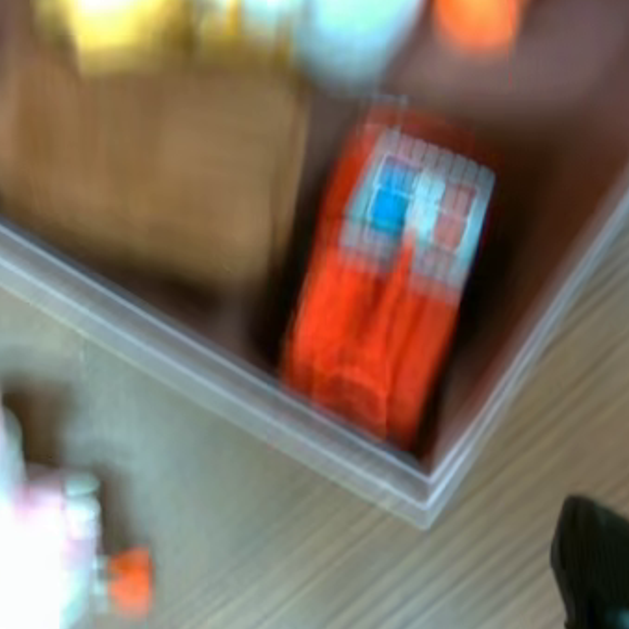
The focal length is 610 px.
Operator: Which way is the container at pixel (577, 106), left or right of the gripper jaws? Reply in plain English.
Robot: Confirmed: right.
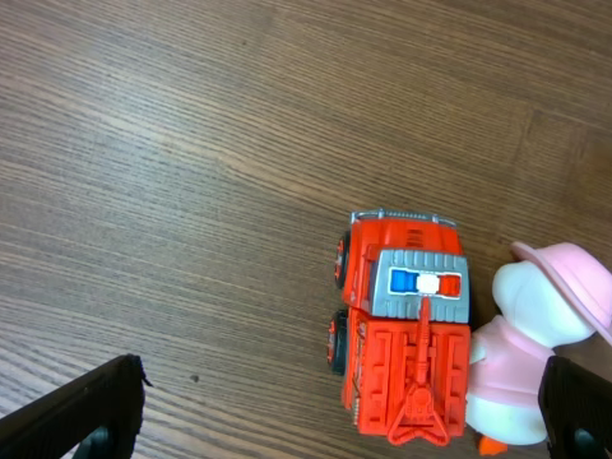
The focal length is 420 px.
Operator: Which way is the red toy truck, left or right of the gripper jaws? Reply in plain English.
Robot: Confirmed: right.
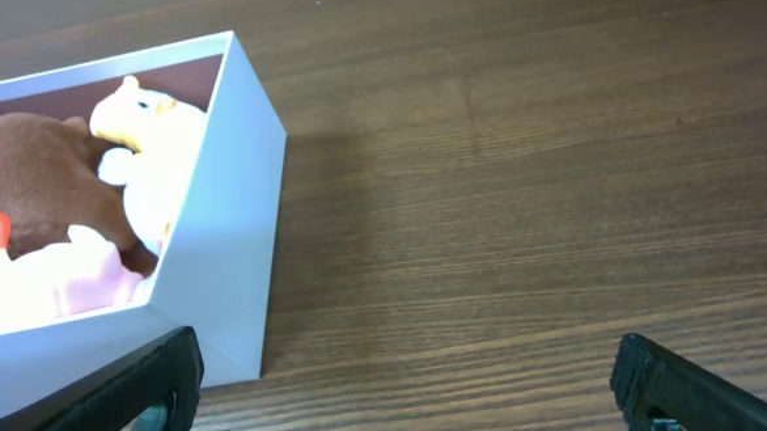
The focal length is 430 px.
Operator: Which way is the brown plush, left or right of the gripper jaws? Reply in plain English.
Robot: Confirmed: left.
